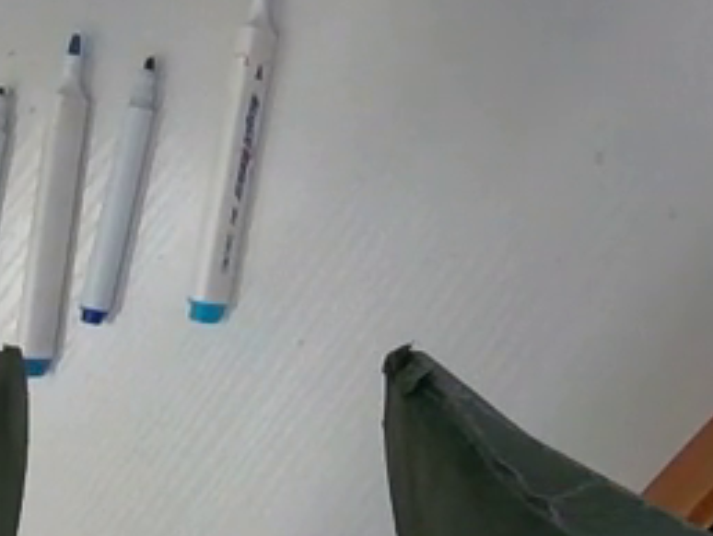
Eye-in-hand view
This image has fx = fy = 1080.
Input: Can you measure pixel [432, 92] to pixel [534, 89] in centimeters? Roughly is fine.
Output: 3
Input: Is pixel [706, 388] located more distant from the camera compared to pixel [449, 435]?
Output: yes
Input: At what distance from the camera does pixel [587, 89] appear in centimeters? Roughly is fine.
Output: 32
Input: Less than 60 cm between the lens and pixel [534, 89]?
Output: yes
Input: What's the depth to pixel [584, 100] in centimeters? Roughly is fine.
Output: 32
